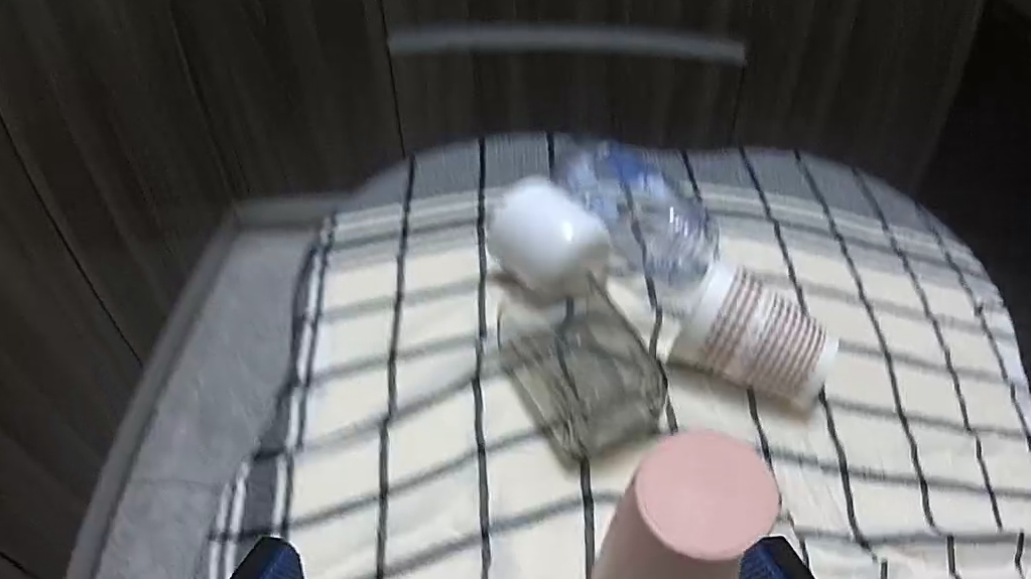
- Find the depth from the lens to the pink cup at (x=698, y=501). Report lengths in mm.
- Close to 223 millimeters.
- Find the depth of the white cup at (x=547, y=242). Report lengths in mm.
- Close to 394 millimeters.
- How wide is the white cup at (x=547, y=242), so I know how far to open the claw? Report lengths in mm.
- 82 millimeters
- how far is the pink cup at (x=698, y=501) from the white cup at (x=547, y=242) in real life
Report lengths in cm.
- About 22.4 centimeters.
